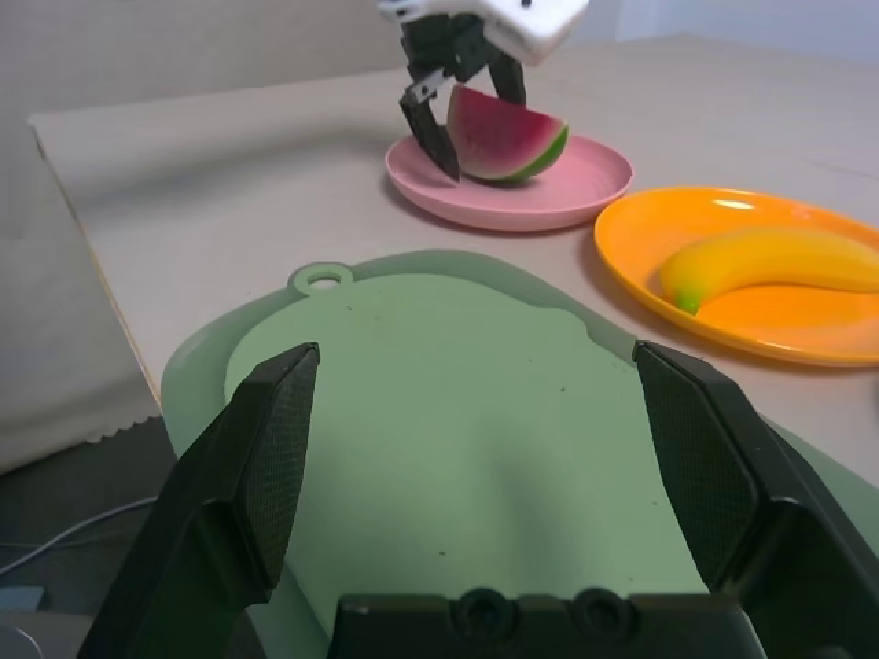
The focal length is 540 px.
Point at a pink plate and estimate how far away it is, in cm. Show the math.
Position in the image: (591, 177)
Edges: (394, 183), (629, 183)
Span in the image = 629 - 394 = 235 px
Real span ≈ 17.0 cm
Distance from the camera = focal length × real span / span in the image = 540 × 17.0 / 235 = 39.1 cm
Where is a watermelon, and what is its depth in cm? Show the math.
Position in the image: (508, 143)
Edges: (447, 124), (555, 161)
Span in the image = √((555 - 447)² + (161 - 124)²) = 114 px
Real span ≈ 9.0 cm
Distance from the camera = focal length × real span / span in the image = 540 × 9.0 / 114 = 42.6 cm
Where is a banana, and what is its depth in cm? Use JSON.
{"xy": [721, 264], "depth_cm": 29.1}
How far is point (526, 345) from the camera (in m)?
0.271
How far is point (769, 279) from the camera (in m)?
0.305
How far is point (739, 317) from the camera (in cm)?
28.7
